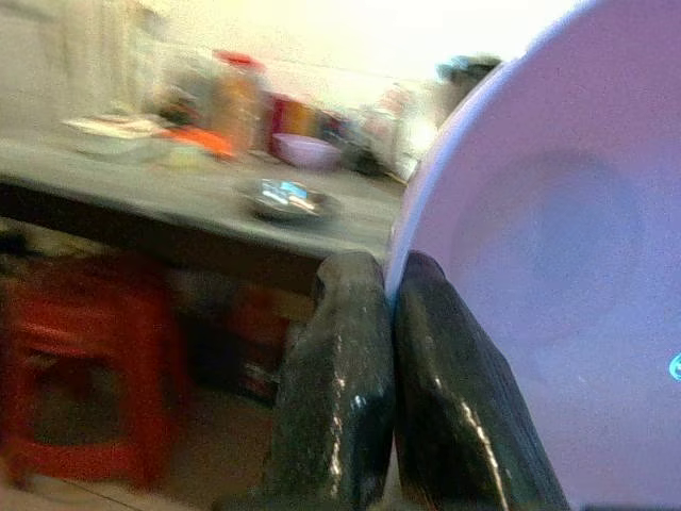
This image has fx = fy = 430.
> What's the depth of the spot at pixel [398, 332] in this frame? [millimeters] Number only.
70
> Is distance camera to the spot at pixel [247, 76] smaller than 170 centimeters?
yes
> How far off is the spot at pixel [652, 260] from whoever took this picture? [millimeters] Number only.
134
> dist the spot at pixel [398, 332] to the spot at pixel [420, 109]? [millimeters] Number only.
967
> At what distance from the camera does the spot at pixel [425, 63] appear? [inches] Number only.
42.7
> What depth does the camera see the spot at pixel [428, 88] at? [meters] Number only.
0.971
